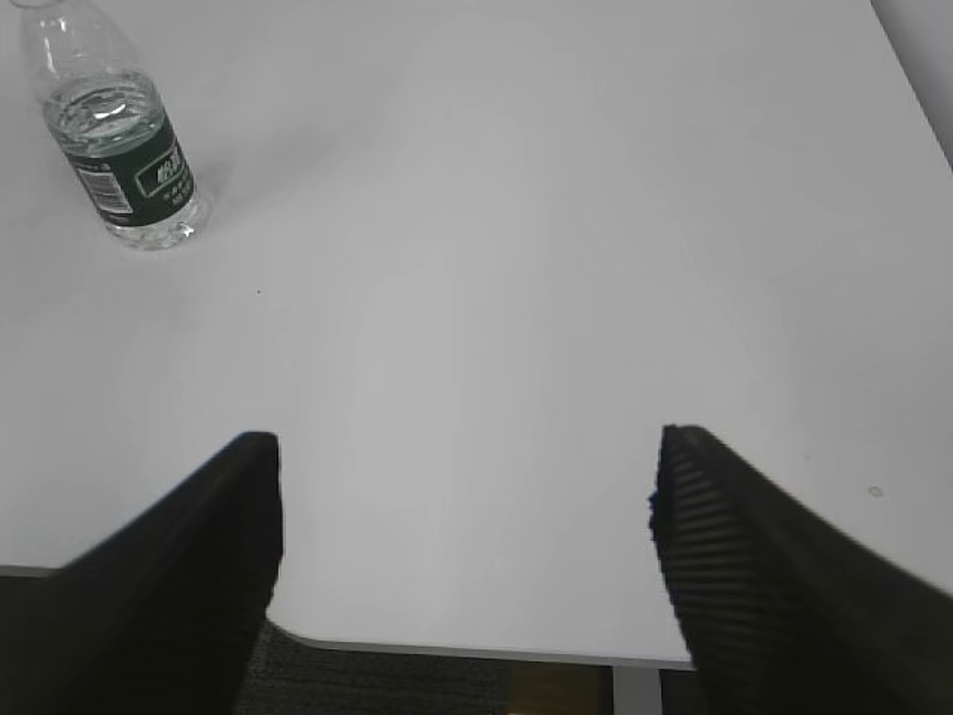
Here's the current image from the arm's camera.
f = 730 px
TCP delta to the bottle (centimetres; use signs: + is right and down and forward) ... (-18.3, -1.9, +29.5)
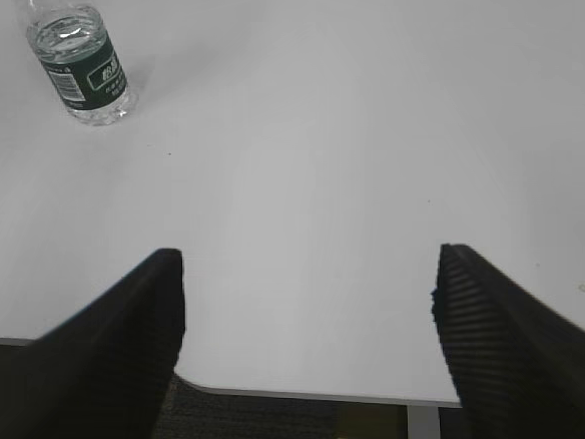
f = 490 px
TCP delta to the bottle (centimetres; positive means right and down and forward) ... (-18.4, -3.2, +29.3)
